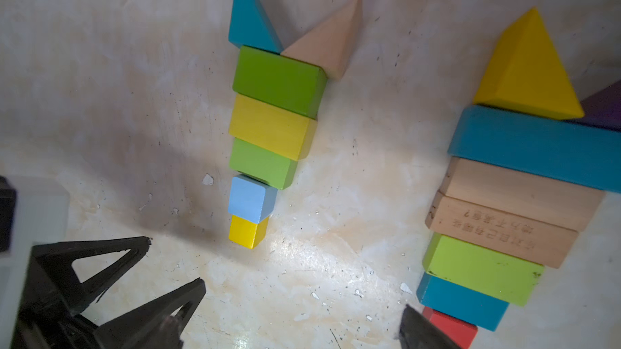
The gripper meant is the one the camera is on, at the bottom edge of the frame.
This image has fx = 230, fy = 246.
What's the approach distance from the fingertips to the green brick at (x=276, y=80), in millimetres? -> 115
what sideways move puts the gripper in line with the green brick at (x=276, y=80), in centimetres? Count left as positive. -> 1.1
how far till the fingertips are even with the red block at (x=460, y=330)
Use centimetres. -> 4.7
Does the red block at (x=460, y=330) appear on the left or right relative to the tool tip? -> right
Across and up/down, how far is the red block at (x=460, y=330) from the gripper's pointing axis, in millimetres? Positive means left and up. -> -124, -69
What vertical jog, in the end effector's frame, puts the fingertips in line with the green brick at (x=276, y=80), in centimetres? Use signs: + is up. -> 8.4
